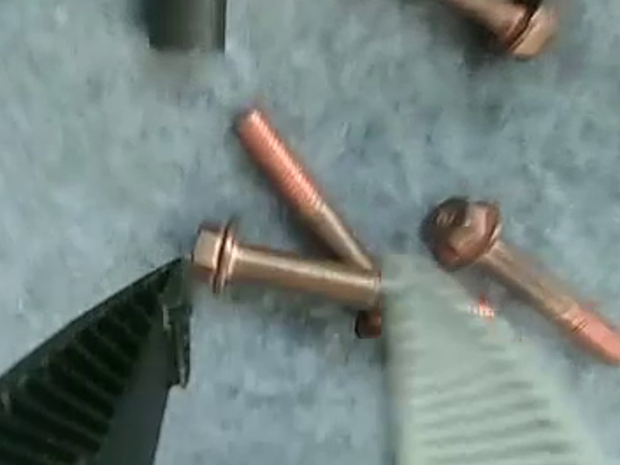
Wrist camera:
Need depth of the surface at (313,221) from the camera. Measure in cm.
~20.4 cm
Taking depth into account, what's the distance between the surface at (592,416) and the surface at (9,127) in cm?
~18.1 cm
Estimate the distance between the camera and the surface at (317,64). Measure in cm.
~20.1 cm
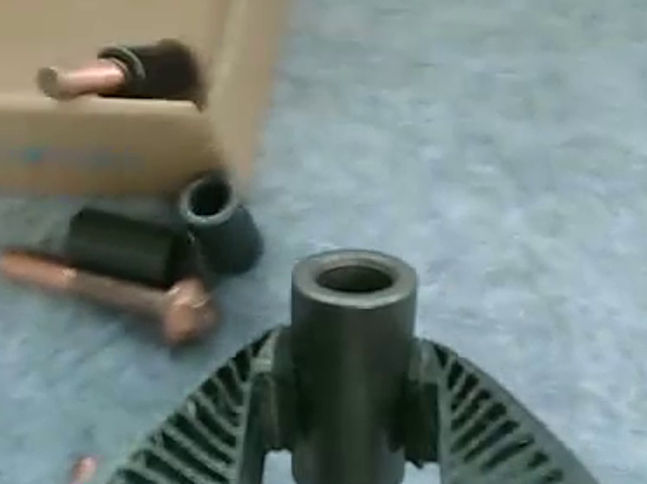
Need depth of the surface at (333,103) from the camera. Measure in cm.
~27.1 cm
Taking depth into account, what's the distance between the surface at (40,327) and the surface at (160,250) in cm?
~4.7 cm
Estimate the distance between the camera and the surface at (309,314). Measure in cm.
~11.2 cm
